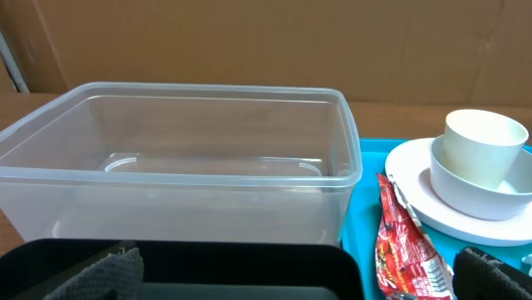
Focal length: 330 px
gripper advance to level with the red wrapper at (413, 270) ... 13.2 centimeters
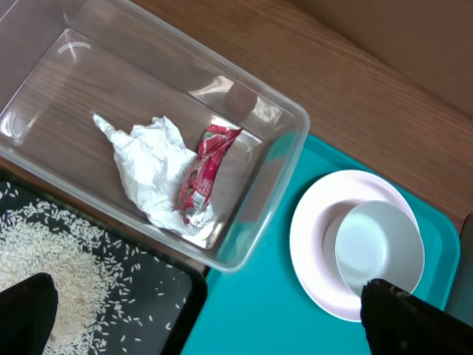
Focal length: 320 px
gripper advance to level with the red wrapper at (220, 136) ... 30.4 centimeters
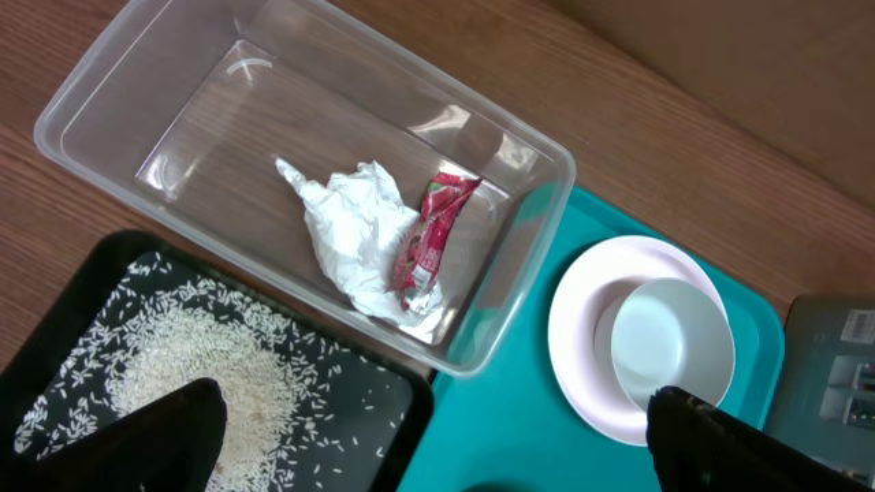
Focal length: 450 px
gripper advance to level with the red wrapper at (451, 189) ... 30.4 centimeters
